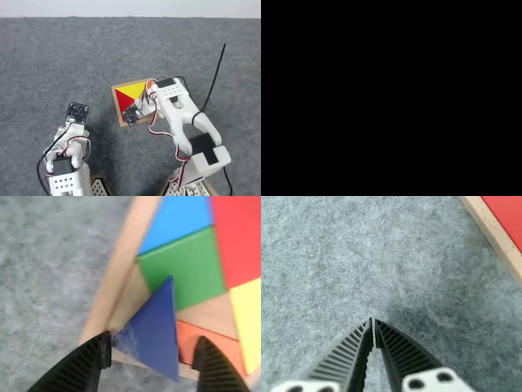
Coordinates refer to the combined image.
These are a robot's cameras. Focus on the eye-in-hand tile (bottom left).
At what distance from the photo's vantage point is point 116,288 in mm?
117

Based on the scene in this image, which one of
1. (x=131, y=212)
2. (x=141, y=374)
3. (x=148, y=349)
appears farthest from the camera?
(x=141, y=374)

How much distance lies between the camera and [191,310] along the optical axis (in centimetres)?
12.4

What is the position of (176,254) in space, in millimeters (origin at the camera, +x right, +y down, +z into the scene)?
(21, -18, 108)

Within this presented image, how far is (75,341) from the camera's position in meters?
0.14

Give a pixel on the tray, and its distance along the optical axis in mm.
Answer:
(126,247), 108 mm

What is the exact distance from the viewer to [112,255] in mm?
110

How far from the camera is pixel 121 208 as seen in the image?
0.341 ft

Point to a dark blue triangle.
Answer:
(154, 328)

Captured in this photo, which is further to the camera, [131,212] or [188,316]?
[188,316]

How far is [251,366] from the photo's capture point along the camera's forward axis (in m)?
0.15

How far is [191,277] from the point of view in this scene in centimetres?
11.4

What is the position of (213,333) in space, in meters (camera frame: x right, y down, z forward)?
(0.048, 0.023, 0.133)

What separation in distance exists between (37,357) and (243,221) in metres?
0.13

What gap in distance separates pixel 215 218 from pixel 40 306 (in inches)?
3.79

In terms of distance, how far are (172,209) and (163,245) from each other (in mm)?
15

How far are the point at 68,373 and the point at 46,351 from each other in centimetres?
5.2

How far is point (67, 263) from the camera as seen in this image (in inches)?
4.49

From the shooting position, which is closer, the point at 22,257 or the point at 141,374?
the point at 22,257
